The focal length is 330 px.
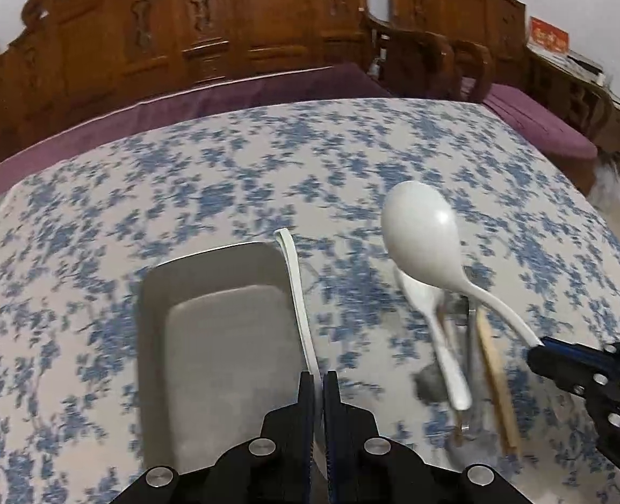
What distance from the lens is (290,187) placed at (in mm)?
402

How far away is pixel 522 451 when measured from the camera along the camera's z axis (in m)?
0.188

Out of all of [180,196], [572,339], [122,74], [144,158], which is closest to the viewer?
[572,339]

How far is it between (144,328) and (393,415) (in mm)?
199

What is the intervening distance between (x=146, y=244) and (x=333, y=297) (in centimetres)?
21.9

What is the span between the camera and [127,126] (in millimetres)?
845

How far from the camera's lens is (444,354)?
24.4cm

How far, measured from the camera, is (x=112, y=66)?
911mm

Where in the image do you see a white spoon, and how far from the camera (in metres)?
(443, 343), 0.254 metres

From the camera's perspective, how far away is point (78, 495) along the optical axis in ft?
0.529

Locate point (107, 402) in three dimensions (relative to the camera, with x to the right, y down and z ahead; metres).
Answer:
(-0.174, 0.120, 0.220)

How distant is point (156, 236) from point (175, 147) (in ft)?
0.691

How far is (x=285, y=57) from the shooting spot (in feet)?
3.459

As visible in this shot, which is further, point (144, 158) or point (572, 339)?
point (144, 158)

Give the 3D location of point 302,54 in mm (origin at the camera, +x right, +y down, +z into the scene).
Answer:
(-31, -733, 1060)

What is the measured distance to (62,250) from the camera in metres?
0.344

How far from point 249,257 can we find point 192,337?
84 millimetres

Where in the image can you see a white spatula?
(298, 289)

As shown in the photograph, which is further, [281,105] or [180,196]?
[281,105]
